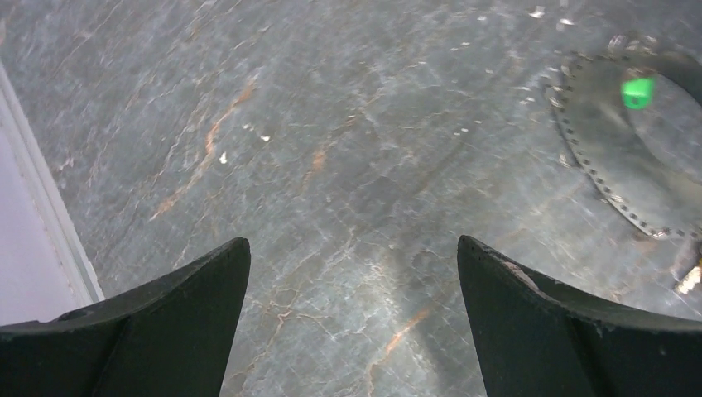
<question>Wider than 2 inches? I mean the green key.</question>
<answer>no</answer>
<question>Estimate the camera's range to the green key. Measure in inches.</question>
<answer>11.5 inches</answer>
